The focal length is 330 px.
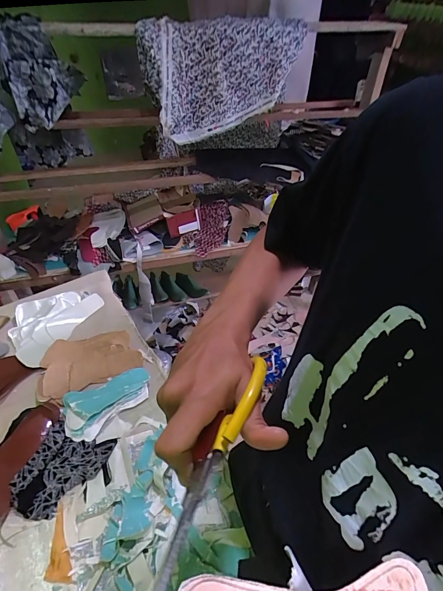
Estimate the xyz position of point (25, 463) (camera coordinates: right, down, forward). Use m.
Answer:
(-0.363, 0.311, 0.615)

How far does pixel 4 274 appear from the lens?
3.723 feet

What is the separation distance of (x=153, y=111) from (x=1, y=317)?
2.577 ft

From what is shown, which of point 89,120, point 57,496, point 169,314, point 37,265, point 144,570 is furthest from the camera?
point 169,314

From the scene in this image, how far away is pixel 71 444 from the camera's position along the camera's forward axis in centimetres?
65.3

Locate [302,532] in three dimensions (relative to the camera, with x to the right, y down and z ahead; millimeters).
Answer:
(79, 229, 321)

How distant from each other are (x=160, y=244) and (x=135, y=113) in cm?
47.6

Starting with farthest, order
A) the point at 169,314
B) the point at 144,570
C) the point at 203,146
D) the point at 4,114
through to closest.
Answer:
the point at 169,314 → the point at 203,146 → the point at 4,114 → the point at 144,570

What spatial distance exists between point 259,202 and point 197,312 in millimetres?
759

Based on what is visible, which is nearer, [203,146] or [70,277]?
[70,277]

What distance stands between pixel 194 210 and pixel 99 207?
1.352 ft

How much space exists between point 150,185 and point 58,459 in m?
1.047

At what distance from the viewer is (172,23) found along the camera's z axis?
888mm

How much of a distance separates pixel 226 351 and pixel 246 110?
1.086 meters

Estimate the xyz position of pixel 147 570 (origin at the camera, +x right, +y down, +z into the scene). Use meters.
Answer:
(-0.115, 0.430, 0.520)

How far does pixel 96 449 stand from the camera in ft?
2.135

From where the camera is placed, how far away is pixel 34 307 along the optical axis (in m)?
0.873

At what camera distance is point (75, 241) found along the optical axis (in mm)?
1256

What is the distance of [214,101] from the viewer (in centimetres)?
107.1

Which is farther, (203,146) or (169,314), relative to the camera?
(169,314)

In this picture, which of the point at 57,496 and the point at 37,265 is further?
the point at 37,265

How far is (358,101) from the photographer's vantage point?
4.273ft

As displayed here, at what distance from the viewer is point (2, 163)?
102.0cm
